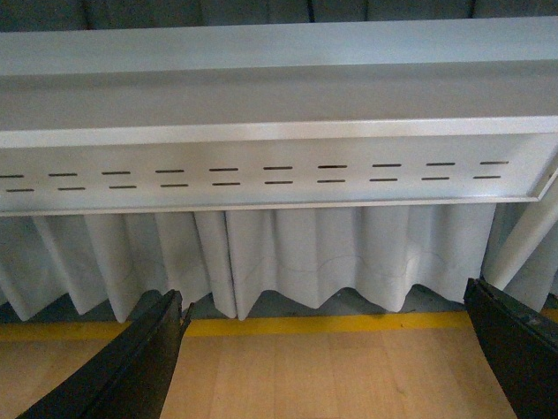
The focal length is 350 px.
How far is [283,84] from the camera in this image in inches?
19.62

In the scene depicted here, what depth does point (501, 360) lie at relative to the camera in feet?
0.276

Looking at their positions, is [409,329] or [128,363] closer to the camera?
[128,363]

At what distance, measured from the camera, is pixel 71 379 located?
0.066 meters

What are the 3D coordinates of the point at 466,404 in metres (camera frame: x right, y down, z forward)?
(0.351, 0.365, 0.645)

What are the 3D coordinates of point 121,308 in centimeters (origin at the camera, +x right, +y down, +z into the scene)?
(-34.1, 21.5, 75.5)

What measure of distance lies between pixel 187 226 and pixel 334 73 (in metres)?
0.410

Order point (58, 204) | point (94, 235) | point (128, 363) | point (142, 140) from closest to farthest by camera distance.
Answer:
point (128, 363), point (142, 140), point (58, 204), point (94, 235)

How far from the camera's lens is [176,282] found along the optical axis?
75.2 centimetres

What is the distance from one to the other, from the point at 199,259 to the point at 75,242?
255 mm

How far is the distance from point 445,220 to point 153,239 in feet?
2.011

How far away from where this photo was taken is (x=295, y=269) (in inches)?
28.14

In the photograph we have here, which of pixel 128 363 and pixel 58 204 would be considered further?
pixel 58 204

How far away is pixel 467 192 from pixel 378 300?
10.94 inches

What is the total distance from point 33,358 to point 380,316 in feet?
2.678

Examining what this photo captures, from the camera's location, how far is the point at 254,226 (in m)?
0.683

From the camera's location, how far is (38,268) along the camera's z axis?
2.535 feet

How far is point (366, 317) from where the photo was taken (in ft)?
2.704

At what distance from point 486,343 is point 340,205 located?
1.714 feet

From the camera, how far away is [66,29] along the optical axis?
520 millimetres

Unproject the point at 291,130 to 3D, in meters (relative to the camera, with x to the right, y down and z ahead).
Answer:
(0.015, -0.096, 0.427)

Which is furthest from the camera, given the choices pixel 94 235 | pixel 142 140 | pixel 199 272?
pixel 199 272

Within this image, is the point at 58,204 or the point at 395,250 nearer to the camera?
the point at 58,204
